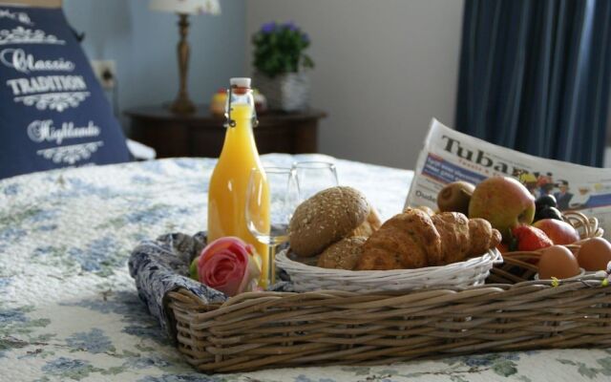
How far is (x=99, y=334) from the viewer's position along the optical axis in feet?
3.06

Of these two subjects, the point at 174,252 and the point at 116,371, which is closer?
the point at 116,371

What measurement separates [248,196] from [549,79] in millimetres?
1958

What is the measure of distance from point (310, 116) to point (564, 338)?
7.62 ft

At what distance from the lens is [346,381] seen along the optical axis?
31.0 inches

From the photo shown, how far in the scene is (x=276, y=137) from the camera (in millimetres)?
3078

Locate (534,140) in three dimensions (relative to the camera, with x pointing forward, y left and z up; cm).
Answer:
(275, -78, 17)

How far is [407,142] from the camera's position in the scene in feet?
11.0

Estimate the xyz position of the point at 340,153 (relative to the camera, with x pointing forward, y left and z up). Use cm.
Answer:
(362, -16, 17)

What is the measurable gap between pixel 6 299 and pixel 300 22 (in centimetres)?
276

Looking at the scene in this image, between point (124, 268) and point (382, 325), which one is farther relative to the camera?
point (124, 268)

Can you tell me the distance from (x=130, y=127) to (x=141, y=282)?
2344 millimetres

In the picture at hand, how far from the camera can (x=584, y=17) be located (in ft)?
8.50

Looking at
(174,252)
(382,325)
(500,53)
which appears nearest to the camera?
(382,325)

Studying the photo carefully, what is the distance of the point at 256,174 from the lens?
106 cm

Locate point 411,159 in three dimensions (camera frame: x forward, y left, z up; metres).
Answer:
(3.36, -0.44, 0.13)

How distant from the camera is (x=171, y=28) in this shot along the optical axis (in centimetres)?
337

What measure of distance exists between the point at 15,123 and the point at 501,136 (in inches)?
65.1

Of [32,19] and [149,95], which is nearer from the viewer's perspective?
[32,19]

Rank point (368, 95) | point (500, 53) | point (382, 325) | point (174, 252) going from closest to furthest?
point (382, 325) → point (174, 252) → point (500, 53) → point (368, 95)

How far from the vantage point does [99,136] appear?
2.14 metres

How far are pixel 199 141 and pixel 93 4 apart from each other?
66 cm

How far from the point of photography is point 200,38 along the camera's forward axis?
3523 mm
